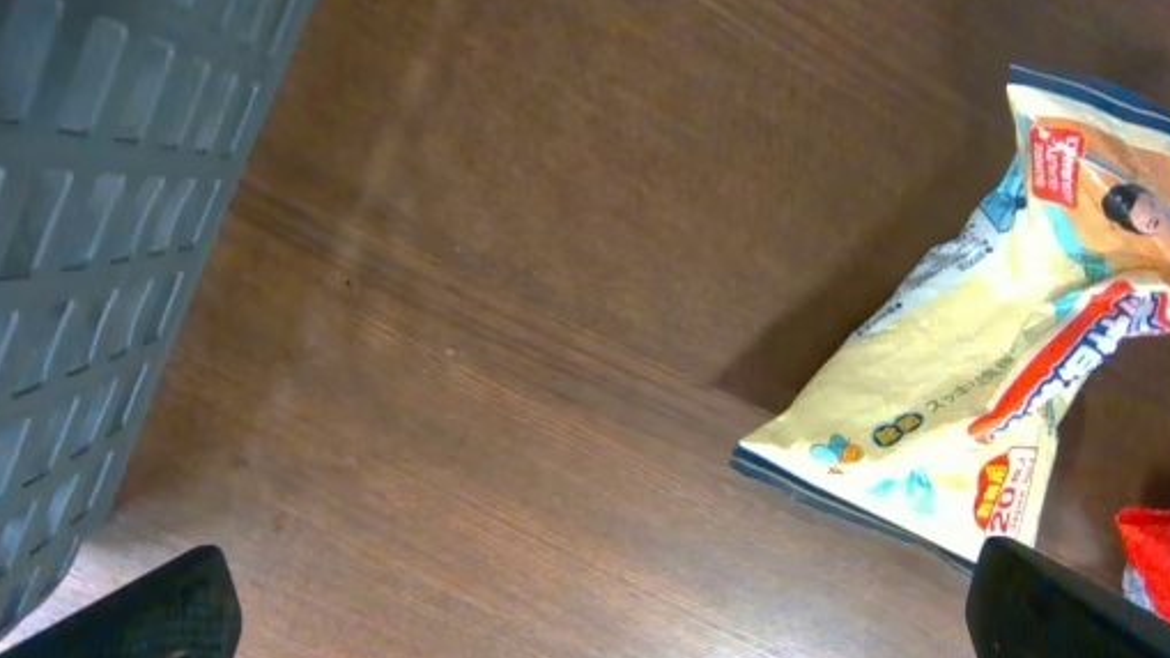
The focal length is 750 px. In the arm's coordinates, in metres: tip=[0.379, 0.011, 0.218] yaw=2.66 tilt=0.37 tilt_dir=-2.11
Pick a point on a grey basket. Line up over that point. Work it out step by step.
Grey basket: at (88, 26)
Spot straight below the gripper: (592, 352)
Offset right in the image ≈ -0.109 m
Offset up in the image ≈ 0.088 m
Image right, in the arm's axes = (cos(yaw), sin(yaw)) = (cos(2.66), sin(2.66)) = (-0.886, 0.463)
Image up, in the arm's axes = (-sin(yaw), cos(yaw)) = (-0.463, -0.886)
Move = offset right × image right + offset up × image up = -0.109 × (-0.886, 0.463) + 0.088 × (-0.463, -0.886) = (0.056, -0.128) m
Goal = tip + move = (0.379, 0.011) + (0.056, -0.128) = (0.435, -0.117) m
Distance to move = √(0.056² + (-0.128)²) = 0.140 m
Lined up before the move (within 0.02 m)? 0.140 ≥ 0.02, so no
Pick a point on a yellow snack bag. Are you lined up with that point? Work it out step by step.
Yellow snack bag: at (1141, 224)
Spot straight below the gripper: (592, 352)
Offset right in the image ≈ 0.173 m
Offset up in the image ≈ 0.053 m
Image right, in the arm's axes = (cos(yaw), sin(yaw)) = (cos(2.66), sin(2.66)) = (-0.886, 0.463)
Image up, in the arm's axes = (-sin(yaw), cos(yaw)) = (-0.463, -0.886)
Move = offset right × image right + offset up × image up = 0.173 × (-0.886, 0.463) + 0.053 × (-0.463, -0.886) = (-0.178, 0.033) m
Goal = tip + move = (0.379, 0.011) + (-0.178, 0.033) = (0.201, 0.044) m
Distance to move = √((-0.178)² + 0.033²) = 0.181 m
Lined up (within 0.02 m)? 0.181 ≥ 0.02, so no
